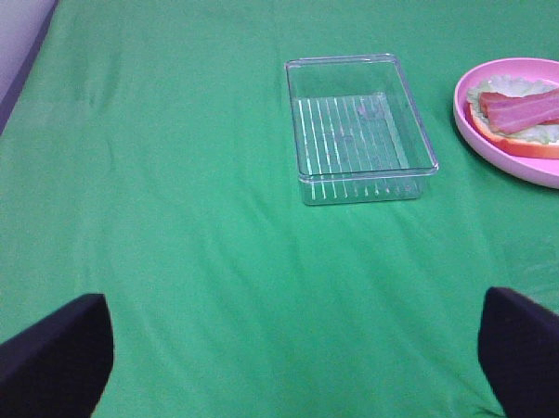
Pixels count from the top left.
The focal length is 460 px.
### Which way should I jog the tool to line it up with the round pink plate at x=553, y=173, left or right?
right

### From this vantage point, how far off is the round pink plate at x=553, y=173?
17.8 inches

